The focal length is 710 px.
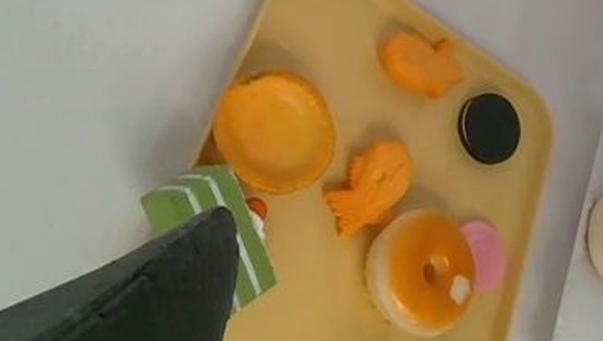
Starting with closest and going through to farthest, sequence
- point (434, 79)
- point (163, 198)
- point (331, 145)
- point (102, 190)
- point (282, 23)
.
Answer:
point (163, 198) < point (102, 190) < point (331, 145) < point (282, 23) < point (434, 79)

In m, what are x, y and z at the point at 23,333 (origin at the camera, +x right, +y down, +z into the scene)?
(-0.032, 0.019, 0.092)

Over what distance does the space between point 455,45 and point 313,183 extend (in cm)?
13.7

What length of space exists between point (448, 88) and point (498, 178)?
0.235 ft

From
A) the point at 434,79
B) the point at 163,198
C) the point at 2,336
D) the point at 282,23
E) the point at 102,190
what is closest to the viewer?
the point at 2,336

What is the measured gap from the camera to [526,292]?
0.460 m

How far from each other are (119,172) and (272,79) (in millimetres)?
84

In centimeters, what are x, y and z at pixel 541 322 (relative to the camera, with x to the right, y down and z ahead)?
(16.2, 10.3, 46.2)

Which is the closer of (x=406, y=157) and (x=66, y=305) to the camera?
(x=66, y=305)

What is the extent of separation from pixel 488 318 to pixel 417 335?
0.263 feet

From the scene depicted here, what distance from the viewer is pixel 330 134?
0.377m

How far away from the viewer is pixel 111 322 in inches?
3.96

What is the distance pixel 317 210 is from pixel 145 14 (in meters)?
0.134

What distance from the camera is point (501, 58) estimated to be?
479mm

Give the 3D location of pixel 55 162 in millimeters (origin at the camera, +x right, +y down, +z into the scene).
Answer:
(-107, -4, 344)

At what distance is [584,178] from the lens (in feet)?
1.642

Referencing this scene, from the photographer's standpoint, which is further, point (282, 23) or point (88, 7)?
point (282, 23)

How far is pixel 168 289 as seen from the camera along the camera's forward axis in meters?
0.120

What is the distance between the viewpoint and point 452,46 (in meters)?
0.442

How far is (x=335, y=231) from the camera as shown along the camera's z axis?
15.74 inches

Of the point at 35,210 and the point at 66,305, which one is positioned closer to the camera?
the point at 66,305

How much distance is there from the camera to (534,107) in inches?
18.81

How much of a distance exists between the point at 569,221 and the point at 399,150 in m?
0.168
